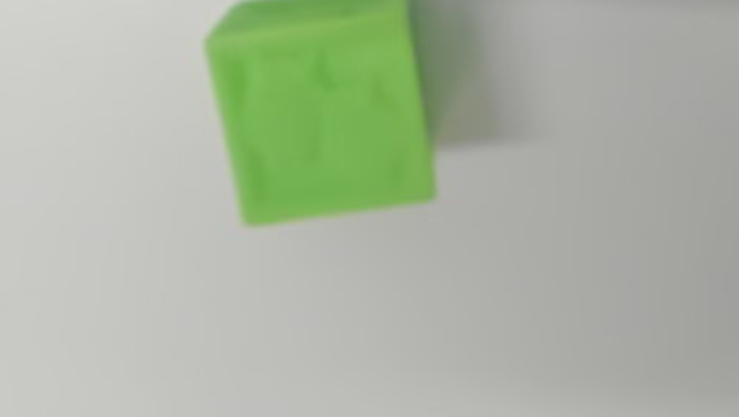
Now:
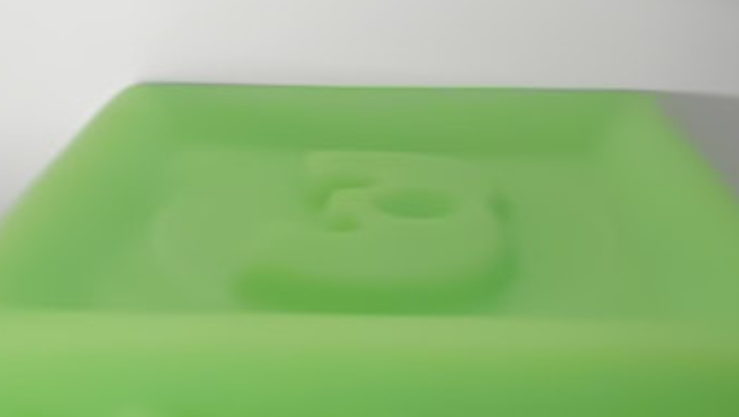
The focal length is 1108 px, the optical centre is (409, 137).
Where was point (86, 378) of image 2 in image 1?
[243, 50]
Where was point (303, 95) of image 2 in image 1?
out of view
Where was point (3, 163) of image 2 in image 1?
[198, 35]
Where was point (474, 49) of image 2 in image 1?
out of view
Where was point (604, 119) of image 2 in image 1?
out of view
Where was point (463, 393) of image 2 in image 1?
[330, 40]
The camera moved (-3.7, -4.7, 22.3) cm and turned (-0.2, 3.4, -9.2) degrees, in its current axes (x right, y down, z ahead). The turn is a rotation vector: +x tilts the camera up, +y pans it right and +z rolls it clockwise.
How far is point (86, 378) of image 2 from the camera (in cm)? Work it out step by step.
In image 1: (243, 50)
Lens distortion: small
With the camera's turn undone = (243, 50) rotated by (0.2, -3.4, 9.2) degrees = (192, 14)
Shift in y = 14 - 378 = -364 px
Pixels from centre = 14 - 137 = -123 px
Depth = (focal length * move down - pixels from centre * move ahead) / shift = (1108 * (-4.7) - (-123) * 22.3) / (-364) = (-5207.6 - (-2742.9)) / (-364) = -2464.7 / (-364) = 6.8 cm
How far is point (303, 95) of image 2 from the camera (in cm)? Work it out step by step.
In image 1: out of view, so can't triangulate
Estimated depth ~ 11.0 cm
